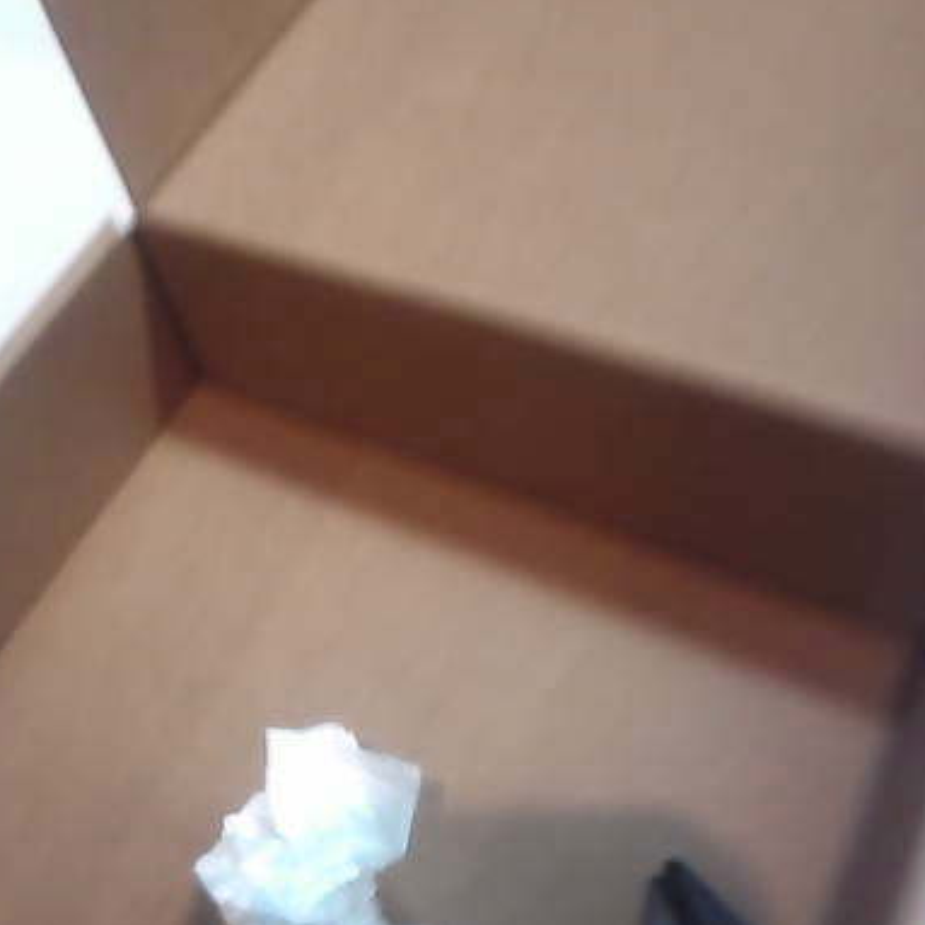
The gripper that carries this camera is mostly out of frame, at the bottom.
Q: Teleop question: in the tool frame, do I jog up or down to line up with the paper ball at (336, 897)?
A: The gripper should go down.
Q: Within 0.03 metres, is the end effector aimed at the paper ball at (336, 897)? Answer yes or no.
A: No
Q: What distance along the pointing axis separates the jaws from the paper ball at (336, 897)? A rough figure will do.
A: Estimated 6 centimetres.
